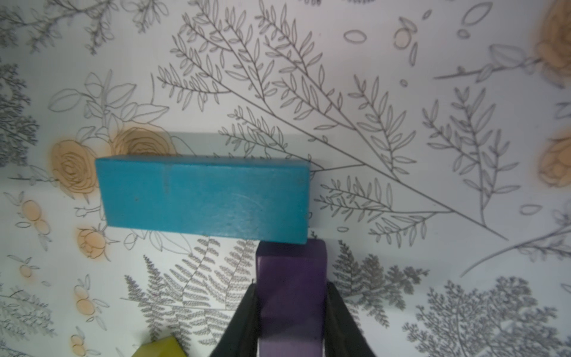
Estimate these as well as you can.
To grasp the lime green block at (x=165, y=345), the jaws have to slide left.
To grasp the teal block at (x=244, y=198), the jaws have to slide left.
In the wrist camera view, aligning the jaws with the purple block at (x=290, y=265) takes a move of 0.0 centimeters to the right and 2.4 centimeters up.
